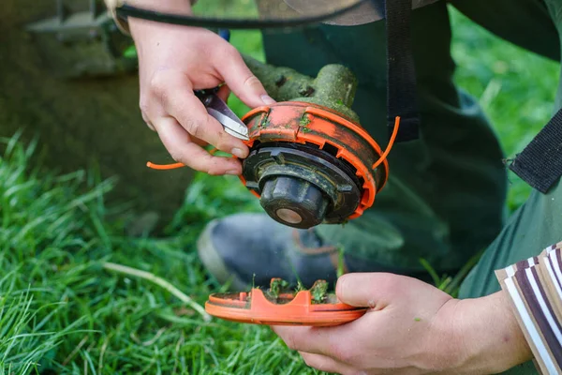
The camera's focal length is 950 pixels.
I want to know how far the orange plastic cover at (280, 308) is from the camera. ~0.738 m
